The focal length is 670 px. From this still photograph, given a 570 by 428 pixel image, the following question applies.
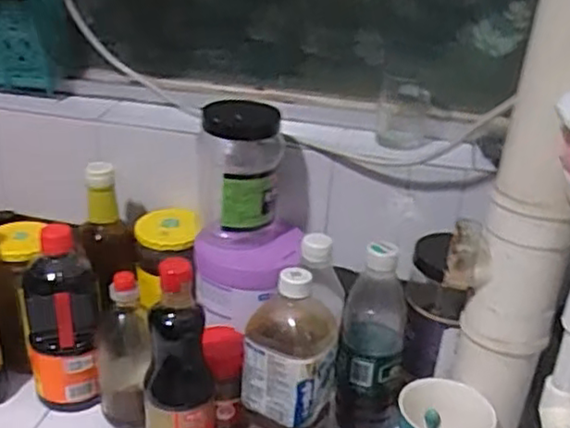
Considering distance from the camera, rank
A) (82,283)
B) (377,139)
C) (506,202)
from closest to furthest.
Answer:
1. (506,202)
2. (82,283)
3. (377,139)

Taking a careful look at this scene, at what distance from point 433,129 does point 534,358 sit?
0.290 m

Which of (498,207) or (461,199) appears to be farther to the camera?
(461,199)

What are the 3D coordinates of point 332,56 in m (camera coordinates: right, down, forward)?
(0.057, -0.189, 0.835)

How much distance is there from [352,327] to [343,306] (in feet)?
0.111

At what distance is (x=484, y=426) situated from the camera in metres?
0.611

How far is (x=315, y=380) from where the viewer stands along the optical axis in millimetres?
626

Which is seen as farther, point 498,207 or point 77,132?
point 77,132

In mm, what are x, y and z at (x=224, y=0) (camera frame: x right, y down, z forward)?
(-76, -264, 856)

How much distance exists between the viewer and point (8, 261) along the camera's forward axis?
0.738 m

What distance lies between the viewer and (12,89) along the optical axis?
0.888 m

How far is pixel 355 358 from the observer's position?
0.695 metres

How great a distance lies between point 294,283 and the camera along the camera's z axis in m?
0.611

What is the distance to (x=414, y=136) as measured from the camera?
0.802 m

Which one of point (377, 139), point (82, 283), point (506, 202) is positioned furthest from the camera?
point (377, 139)

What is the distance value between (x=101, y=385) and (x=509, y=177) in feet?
1.576

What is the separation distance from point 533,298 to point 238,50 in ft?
1.542

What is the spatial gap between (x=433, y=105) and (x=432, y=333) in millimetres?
268

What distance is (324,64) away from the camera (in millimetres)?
842

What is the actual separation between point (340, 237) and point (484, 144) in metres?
0.189

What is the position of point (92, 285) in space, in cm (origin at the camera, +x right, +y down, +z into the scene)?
(-21.2, 7.9, 72.4)

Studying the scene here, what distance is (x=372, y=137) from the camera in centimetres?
81.8

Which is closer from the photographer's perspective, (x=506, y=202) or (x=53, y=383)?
(x=506, y=202)
